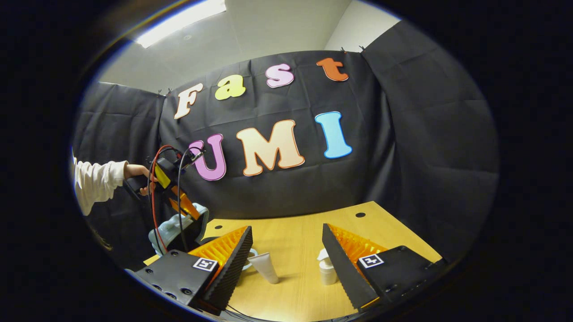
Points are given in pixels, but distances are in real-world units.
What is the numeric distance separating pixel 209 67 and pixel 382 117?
1581 millimetres

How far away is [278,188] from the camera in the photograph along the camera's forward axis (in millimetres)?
820

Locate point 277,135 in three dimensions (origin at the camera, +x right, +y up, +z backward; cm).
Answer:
(-5.1, 19.9, -81.9)

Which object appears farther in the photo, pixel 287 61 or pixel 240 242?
pixel 287 61

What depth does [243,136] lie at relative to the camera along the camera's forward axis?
32.69 inches

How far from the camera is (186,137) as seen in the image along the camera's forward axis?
2.724 feet

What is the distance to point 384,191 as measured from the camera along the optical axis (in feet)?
2.526

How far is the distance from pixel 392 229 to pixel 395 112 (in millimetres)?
800

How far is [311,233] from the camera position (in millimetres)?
610

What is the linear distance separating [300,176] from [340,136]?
35.6 centimetres

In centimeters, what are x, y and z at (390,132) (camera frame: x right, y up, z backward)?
(68.9, 25.0, -74.5)

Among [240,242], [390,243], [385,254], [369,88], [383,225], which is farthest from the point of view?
[369,88]

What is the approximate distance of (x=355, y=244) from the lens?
0.092m

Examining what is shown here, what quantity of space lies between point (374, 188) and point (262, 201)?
711 millimetres

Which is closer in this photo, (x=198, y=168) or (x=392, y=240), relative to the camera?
(x=392, y=240)

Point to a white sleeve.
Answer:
(96, 181)

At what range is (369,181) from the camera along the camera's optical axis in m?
0.786

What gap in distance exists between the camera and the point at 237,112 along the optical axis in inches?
33.22
